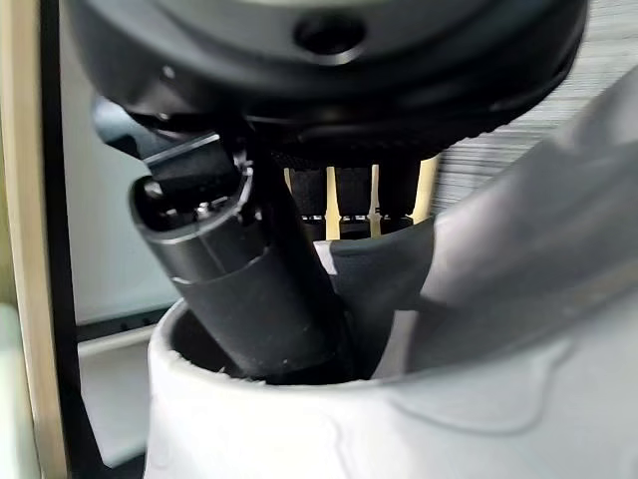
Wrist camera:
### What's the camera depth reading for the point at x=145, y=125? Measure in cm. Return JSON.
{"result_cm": 5.8}

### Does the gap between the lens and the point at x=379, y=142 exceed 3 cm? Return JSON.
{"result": true}

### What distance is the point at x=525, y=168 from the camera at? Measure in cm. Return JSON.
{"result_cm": 11.5}

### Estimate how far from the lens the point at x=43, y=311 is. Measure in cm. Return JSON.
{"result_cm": 20.2}

